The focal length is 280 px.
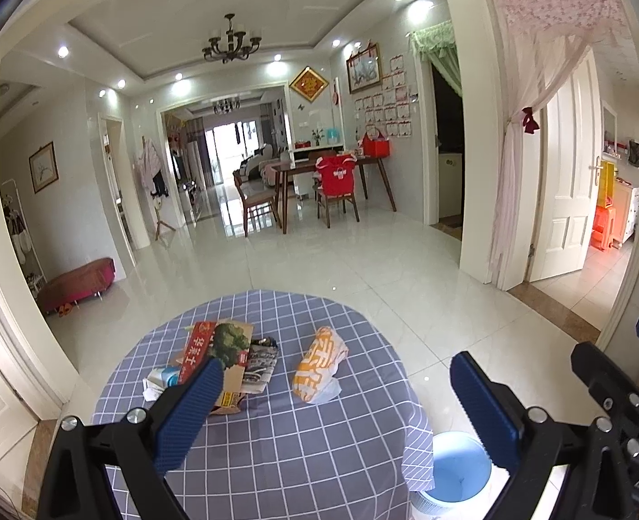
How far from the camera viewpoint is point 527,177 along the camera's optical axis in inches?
49.93

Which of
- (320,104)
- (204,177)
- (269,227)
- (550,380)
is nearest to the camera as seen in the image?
(550,380)

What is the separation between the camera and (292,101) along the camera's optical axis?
4.031m

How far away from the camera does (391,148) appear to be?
10.016ft

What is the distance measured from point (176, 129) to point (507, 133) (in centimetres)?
511.8

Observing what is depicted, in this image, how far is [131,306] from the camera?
2.089 metres

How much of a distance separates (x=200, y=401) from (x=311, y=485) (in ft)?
0.828

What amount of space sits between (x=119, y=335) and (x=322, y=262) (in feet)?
5.937

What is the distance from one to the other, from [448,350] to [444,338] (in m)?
0.094

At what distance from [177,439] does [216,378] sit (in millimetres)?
34

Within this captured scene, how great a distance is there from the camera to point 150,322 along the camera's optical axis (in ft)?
5.955

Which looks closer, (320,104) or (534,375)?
(534,375)

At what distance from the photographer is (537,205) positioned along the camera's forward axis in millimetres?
1400

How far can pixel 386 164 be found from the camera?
129.38 inches

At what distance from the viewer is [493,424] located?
64 mm

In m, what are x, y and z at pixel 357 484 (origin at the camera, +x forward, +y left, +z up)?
(0.230, -0.039, -0.247)

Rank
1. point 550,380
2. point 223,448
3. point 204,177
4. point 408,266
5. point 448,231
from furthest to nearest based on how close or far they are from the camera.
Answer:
point 204,177 > point 448,231 > point 408,266 > point 550,380 > point 223,448

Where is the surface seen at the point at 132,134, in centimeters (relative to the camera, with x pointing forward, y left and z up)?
(325.2, 291.2, 197.4)

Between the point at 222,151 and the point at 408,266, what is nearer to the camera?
the point at 408,266

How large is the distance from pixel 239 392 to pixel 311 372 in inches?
4.08

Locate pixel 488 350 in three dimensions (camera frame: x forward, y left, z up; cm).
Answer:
(117.8, -86.3, -45.8)

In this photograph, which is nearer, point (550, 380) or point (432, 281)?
point (550, 380)

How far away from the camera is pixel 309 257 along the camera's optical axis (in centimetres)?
245.4
